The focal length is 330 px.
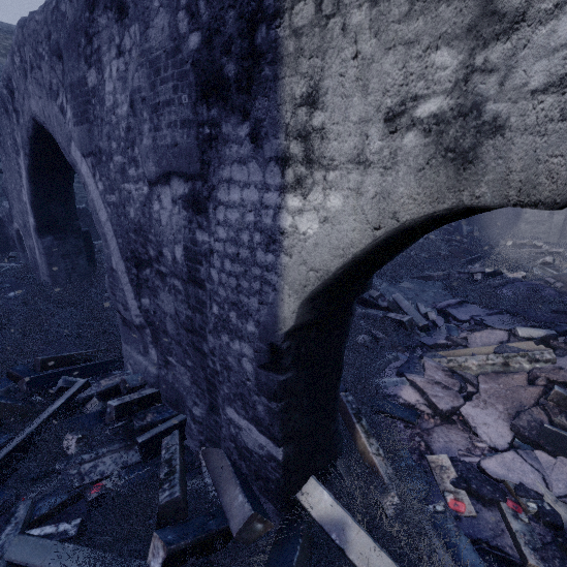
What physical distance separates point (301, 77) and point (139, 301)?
10.0 ft

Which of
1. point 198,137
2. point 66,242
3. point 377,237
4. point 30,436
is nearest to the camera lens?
point 377,237

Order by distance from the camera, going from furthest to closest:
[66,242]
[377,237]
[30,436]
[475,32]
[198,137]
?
[66,242]
[30,436]
[198,137]
[377,237]
[475,32]

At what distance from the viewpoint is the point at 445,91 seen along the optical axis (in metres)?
1.17

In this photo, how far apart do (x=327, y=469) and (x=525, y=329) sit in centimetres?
450

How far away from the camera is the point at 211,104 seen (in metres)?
2.11

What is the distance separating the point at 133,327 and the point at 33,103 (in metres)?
3.69

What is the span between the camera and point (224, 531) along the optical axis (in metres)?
2.52

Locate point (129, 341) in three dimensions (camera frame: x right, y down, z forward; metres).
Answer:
(-2.08, 0.79, 4.60)

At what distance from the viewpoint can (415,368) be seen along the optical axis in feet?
16.4

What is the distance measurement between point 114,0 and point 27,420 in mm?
4177

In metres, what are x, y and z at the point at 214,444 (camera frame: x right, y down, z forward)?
(-0.69, 1.62, 3.32)

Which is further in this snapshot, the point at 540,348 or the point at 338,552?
the point at 540,348

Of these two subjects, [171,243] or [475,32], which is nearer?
[475,32]

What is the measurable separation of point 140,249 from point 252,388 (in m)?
1.97

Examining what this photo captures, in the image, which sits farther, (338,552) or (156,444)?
(156,444)

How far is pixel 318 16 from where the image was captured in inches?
56.9

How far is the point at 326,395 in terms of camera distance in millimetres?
2689

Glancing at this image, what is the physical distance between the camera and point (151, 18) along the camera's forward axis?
2.43 m

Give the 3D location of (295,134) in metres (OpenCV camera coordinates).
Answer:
(0.07, -0.75, 1.69)

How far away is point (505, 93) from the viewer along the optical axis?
103 cm

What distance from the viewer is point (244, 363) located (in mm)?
2501

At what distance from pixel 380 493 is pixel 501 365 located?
2.99m
